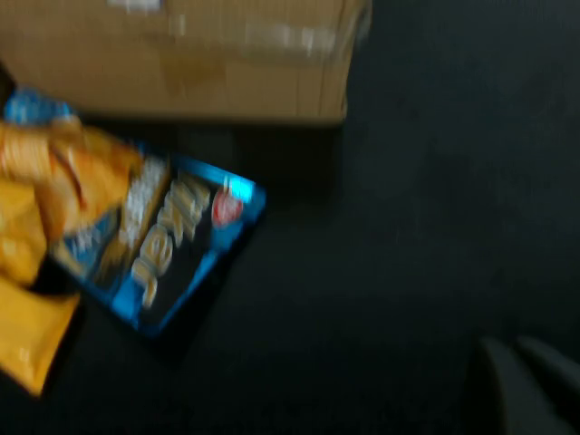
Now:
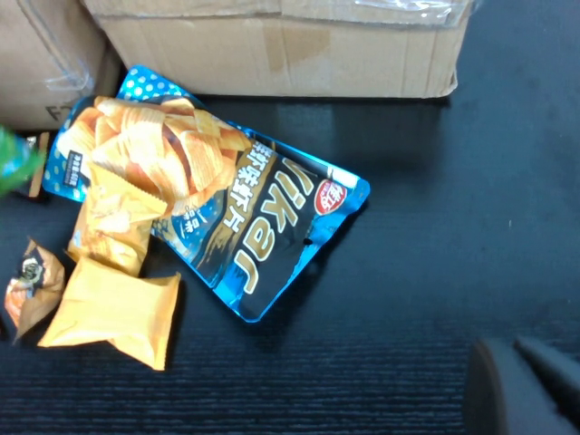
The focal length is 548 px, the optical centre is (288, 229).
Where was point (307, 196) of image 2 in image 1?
[204, 206]
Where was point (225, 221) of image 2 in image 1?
[119, 236]
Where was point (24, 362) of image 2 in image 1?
out of view
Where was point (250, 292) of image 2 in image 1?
[148, 305]
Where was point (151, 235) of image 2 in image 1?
[42, 252]
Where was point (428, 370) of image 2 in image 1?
[323, 376]
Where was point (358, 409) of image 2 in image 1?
[256, 419]
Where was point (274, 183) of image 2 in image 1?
[169, 193]
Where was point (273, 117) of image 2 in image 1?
[172, 133]
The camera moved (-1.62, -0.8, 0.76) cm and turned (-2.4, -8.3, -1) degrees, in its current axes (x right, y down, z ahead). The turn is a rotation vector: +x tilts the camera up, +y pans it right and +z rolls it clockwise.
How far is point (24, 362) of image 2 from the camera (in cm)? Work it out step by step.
Match in image 1: out of view, so can't triangulate
Depth ≈ 41.1 cm
